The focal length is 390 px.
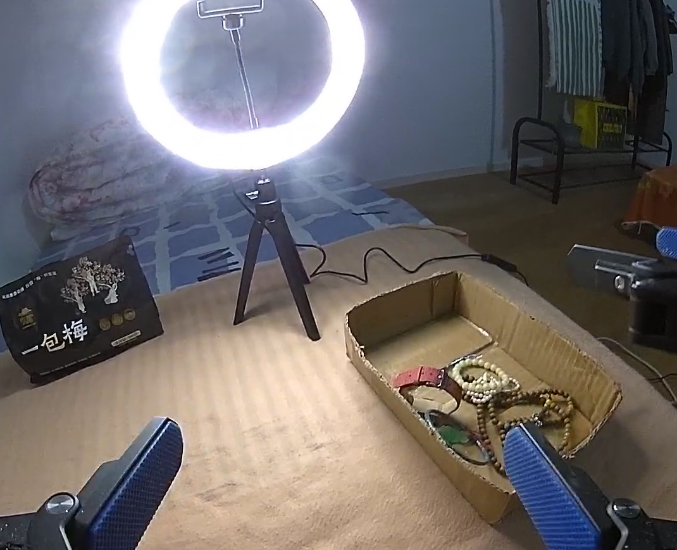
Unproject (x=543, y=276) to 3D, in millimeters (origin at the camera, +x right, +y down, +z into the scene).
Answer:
(671, -8, 1160)

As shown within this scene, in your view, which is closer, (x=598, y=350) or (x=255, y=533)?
(x=255, y=533)

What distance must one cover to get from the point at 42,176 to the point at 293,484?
3.628 ft

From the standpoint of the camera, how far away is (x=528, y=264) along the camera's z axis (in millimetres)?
1236

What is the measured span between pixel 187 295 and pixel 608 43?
7.696 ft

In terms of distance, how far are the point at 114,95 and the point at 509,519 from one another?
1.606 meters

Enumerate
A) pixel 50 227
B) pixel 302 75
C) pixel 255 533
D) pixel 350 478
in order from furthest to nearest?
pixel 50 227 > pixel 302 75 > pixel 350 478 > pixel 255 533

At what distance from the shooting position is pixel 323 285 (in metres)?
0.596

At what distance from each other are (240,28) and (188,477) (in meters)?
0.458

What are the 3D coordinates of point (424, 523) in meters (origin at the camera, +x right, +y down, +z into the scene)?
(0.071, 0.198, 0.263)

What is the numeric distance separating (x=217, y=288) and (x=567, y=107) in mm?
2341

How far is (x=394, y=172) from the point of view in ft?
6.438

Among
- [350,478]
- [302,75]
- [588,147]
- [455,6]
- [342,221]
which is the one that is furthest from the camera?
[588,147]

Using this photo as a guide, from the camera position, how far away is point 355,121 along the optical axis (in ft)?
5.784

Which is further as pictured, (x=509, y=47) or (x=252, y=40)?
(x=509, y=47)

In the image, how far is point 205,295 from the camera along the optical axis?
598 mm

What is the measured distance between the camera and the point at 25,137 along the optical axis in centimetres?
95.1

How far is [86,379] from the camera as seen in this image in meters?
0.445

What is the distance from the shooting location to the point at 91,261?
446 mm

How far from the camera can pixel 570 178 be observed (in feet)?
6.467

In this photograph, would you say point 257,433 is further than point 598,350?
No

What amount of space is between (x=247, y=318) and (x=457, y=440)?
335 mm

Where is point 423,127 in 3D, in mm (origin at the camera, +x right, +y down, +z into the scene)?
(436, -771, 1894)
